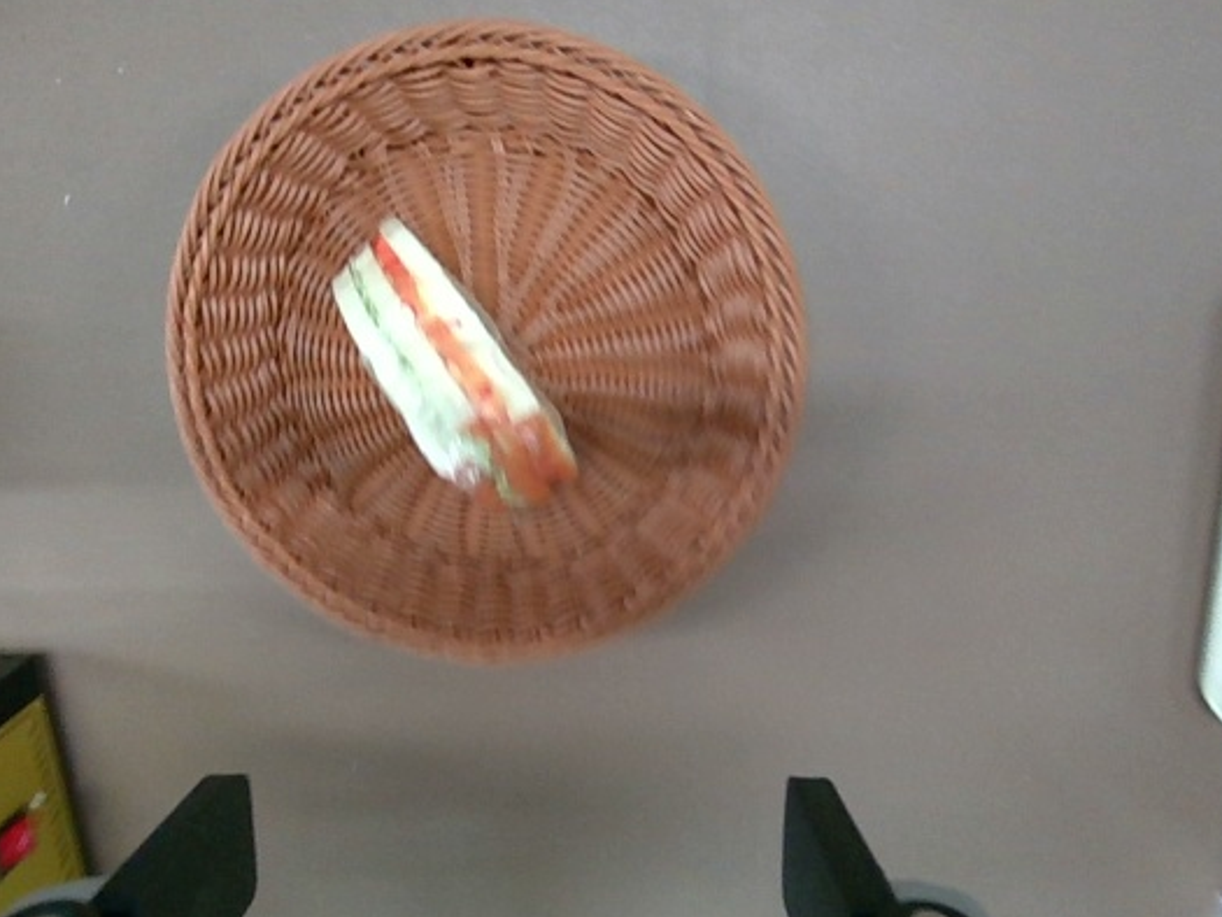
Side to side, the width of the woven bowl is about 0.290 m.
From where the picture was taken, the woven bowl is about 0.433 m away.
